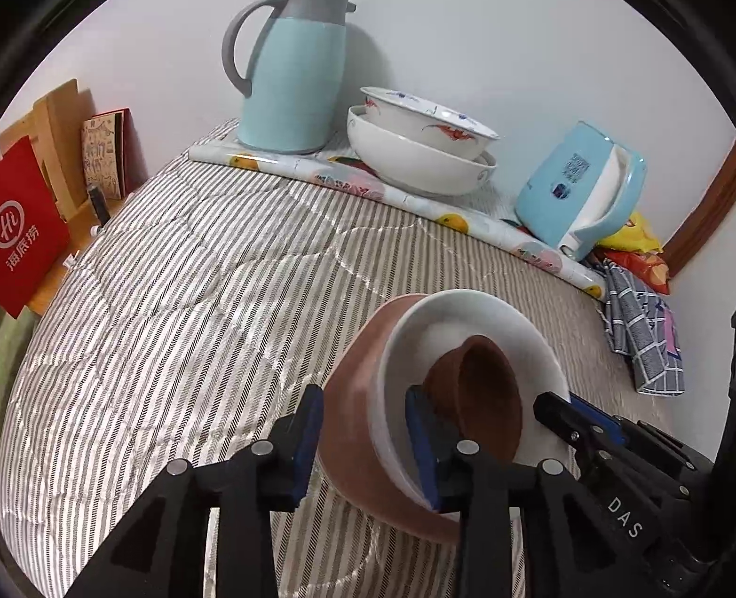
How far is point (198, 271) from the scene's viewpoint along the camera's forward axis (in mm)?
206

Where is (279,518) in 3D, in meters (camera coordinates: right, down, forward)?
(-0.051, 0.124, 0.124)

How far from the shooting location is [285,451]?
7.3 cm

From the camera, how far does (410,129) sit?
25.7 centimetres

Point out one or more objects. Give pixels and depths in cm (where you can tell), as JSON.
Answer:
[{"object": "blue kettle", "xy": [581, 191], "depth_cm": 28.7}, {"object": "light-blue thermos jug", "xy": [294, 73]}, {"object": "small brown bowl", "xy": [482, 393], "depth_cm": 13.8}]

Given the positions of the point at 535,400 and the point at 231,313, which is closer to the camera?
the point at 535,400

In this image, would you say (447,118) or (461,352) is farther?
(447,118)

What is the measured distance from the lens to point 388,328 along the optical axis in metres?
0.17

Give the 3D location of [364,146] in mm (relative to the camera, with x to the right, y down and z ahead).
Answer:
(-4, -164, 281)

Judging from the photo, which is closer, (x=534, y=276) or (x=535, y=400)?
(x=535, y=400)

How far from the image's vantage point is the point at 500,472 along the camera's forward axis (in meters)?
0.06

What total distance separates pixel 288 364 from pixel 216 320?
2.50 inches

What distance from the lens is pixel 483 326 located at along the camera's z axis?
0.16 meters

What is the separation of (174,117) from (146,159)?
13.9cm

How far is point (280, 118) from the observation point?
288 millimetres

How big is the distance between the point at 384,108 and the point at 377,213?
4.62 inches

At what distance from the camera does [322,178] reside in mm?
291

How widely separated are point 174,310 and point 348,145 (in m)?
0.33
